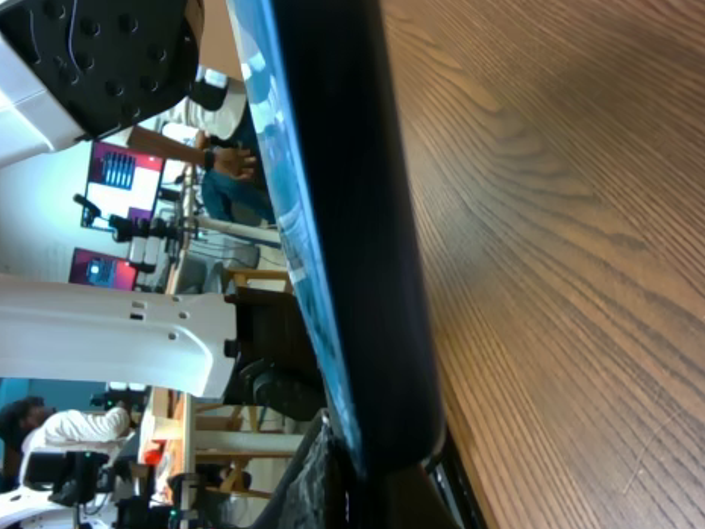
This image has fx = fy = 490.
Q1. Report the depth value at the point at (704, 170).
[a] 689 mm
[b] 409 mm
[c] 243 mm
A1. c

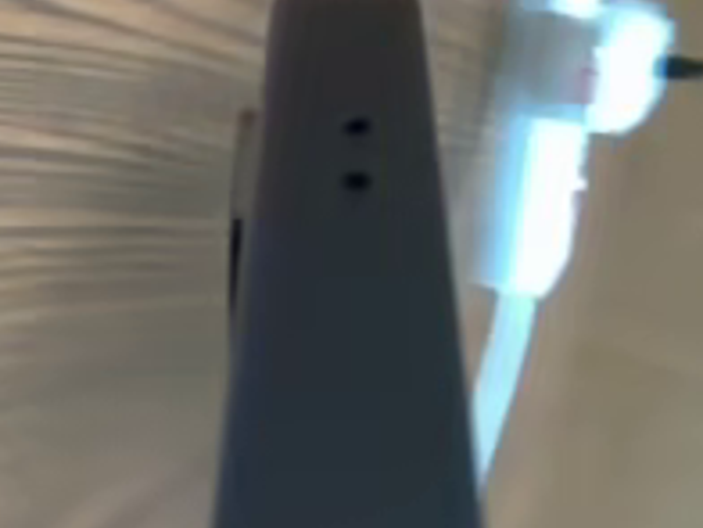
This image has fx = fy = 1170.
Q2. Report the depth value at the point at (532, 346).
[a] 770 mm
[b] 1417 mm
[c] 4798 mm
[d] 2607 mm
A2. a

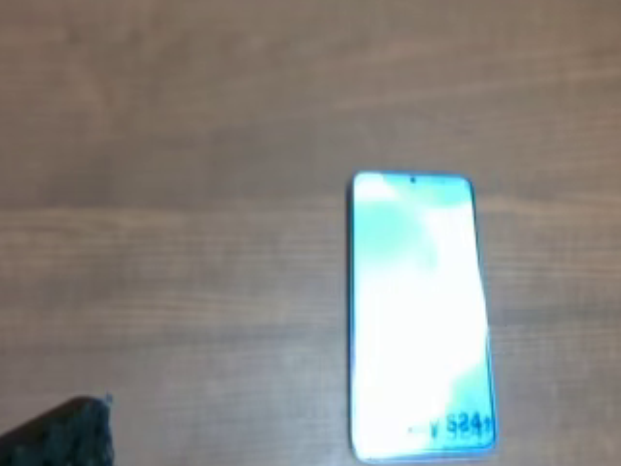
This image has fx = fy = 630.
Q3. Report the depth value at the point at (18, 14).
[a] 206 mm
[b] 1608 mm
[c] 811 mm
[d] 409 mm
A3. d

